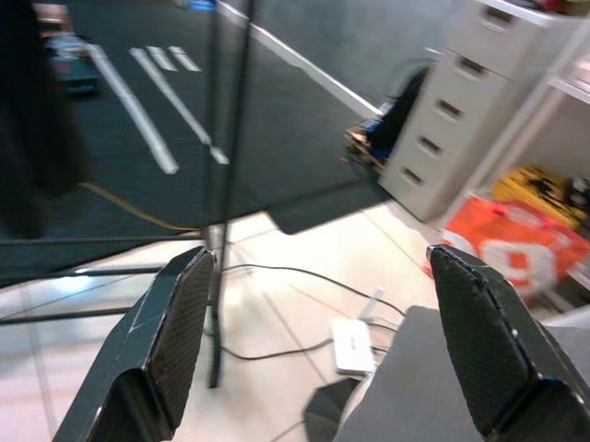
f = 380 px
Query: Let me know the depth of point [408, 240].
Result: 125.2 centimeters
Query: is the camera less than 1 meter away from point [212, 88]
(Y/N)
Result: Y
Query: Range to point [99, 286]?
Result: 91.7 centimeters
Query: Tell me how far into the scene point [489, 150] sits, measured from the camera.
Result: 117.5 centimeters
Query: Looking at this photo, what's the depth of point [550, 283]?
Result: 101.8 centimeters
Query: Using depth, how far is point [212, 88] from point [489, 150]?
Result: 87.3 centimeters
